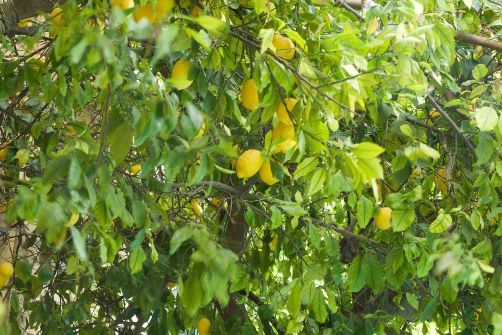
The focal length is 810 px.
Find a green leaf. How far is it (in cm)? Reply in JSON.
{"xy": [121, 142], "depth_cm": 184.6}
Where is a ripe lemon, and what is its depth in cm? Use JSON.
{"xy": [249, 95], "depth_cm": 226.2}
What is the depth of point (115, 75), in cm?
176.6
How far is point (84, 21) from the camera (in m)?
1.803
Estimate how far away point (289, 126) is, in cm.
210.6
